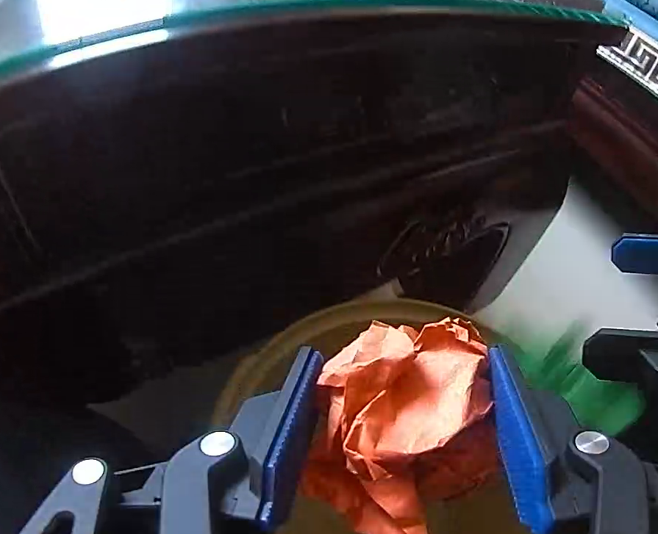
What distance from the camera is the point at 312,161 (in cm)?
27.8

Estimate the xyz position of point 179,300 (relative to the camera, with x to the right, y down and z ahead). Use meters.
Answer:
(-0.100, 0.022, 0.289)

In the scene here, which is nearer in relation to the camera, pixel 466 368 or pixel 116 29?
pixel 466 368

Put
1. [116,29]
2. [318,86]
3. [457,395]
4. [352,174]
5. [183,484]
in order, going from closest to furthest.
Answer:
[183,484]
[457,395]
[116,29]
[318,86]
[352,174]

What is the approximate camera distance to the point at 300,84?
0.224 meters

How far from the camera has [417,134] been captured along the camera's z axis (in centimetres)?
31.2

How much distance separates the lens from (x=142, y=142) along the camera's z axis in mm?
203

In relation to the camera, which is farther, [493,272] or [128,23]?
[493,272]

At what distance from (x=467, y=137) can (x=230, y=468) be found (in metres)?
0.331

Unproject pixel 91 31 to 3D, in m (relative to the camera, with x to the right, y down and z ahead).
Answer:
(-0.095, -0.087, 0.139)

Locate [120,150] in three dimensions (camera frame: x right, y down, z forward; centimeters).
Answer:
(-10.4, -5.4, 20.0)

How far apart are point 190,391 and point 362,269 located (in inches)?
7.01

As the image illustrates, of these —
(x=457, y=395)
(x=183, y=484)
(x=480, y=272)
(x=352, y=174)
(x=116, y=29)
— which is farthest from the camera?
(x=480, y=272)

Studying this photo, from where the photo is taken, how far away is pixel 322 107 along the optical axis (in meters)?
0.247

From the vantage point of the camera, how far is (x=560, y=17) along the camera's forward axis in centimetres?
25.6

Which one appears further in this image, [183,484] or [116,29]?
[116,29]

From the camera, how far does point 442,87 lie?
283 millimetres

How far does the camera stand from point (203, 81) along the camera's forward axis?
186 mm

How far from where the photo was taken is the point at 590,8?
0.280 meters

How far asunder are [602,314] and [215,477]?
80.4cm

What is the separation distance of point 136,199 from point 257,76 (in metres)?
0.092

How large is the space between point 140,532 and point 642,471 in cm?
9.3

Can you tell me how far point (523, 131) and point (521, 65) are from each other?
3.57 inches
